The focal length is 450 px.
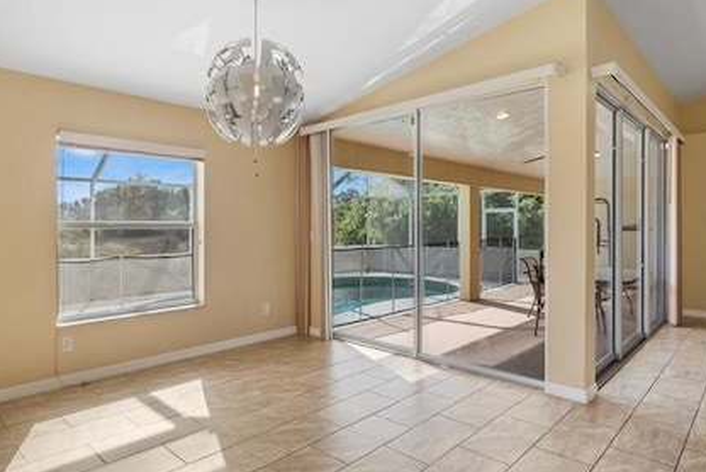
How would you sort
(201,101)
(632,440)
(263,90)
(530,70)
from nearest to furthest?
(263,90), (632,440), (530,70), (201,101)

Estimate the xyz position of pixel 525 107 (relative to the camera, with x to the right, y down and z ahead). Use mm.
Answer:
(1367, -1032, 3738)

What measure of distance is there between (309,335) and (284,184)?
1.77 meters

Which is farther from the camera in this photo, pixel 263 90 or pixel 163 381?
pixel 163 381

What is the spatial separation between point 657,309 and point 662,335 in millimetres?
505

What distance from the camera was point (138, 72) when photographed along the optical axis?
3.43 m

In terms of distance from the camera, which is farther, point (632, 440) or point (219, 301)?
point (219, 301)

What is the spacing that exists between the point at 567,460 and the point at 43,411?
327 cm

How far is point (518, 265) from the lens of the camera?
4.82 metres

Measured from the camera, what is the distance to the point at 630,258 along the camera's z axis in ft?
15.2

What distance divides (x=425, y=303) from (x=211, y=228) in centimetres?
225

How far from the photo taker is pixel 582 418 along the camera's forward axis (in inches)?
118

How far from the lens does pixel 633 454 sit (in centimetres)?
255

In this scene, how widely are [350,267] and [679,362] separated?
3201mm

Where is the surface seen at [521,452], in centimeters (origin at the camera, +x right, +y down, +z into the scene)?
(91, 119, 252)

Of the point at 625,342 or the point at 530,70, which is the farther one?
the point at 625,342

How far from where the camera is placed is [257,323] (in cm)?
481

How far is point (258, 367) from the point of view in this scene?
3922mm

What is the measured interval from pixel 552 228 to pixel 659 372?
1.75 meters

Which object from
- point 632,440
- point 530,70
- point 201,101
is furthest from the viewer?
point 201,101

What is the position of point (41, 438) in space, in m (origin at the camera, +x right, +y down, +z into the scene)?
(-1.86, 1.21, 2.51)

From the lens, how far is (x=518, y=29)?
3.56 metres

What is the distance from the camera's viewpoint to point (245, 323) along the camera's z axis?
15.4 feet
